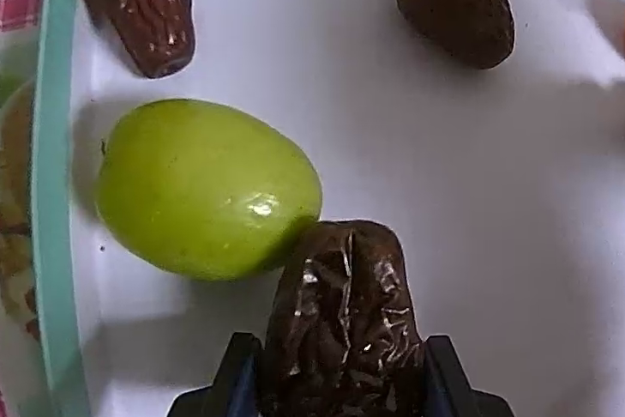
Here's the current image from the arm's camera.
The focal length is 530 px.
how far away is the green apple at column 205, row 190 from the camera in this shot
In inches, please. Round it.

around 4 inches

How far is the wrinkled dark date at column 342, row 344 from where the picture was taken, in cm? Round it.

around 10 centimetres

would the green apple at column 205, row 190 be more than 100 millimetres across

no

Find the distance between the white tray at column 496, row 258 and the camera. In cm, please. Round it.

around 15 centimetres

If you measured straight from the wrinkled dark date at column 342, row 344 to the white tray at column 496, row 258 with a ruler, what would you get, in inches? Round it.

around 3 inches

